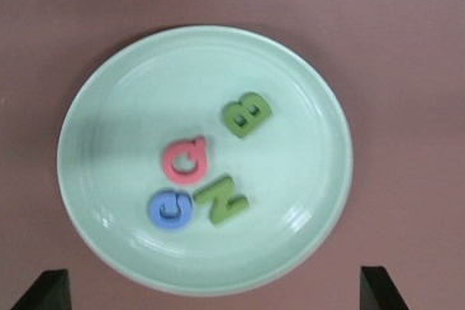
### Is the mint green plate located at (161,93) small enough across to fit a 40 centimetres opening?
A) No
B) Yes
B) Yes

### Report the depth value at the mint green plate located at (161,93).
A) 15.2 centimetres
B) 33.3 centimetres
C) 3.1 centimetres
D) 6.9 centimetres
B) 33.3 centimetres

